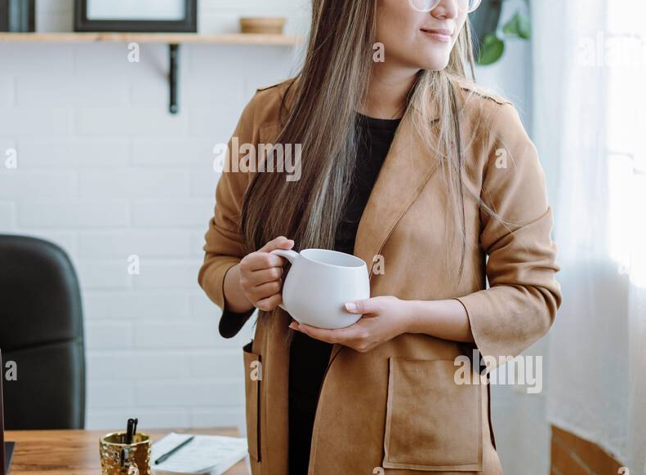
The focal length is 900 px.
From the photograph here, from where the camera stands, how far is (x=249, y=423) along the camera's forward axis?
4.44 feet

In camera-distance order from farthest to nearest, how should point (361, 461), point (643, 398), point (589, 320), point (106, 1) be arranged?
point (106, 1) > point (589, 320) > point (643, 398) > point (361, 461)

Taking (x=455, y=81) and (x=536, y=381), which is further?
(x=536, y=381)

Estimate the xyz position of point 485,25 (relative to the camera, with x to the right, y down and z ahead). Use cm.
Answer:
(41, -54, 228)

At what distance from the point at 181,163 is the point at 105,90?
0.30 metres

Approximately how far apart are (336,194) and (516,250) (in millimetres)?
254

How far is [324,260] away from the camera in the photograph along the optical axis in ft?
3.77

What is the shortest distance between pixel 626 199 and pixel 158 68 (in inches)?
51.3

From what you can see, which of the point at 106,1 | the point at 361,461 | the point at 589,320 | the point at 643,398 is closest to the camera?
the point at 361,461

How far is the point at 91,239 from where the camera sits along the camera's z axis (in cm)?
251

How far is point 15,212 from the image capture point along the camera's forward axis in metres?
2.48

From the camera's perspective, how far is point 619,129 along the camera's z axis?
1.91m

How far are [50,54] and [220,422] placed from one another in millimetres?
1152

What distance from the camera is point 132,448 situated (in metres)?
1.24

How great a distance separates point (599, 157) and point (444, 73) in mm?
788

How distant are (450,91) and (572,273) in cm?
97

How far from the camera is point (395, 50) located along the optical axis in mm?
1257

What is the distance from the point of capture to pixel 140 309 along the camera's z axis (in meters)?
2.55

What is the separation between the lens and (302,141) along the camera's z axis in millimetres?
1290

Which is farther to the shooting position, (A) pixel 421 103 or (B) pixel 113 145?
(B) pixel 113 145

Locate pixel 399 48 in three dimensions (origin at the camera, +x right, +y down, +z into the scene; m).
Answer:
(0.11, -0.26, 1.25)

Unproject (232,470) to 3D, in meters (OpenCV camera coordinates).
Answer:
(-0.14, 0.36, 1.39)

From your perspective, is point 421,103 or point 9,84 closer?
point 421,103
